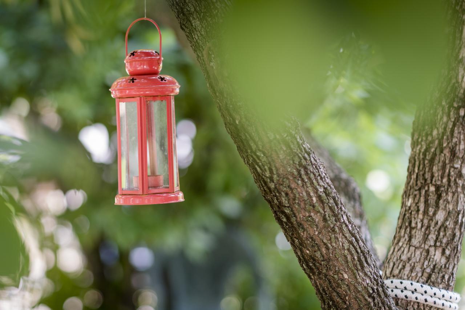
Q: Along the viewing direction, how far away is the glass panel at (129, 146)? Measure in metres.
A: 1.084
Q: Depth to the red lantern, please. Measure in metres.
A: 1.057
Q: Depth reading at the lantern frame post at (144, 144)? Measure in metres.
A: 1.055
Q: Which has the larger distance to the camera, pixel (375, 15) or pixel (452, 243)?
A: pixel (452, 243)
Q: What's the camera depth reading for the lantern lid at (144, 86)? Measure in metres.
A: 1.009
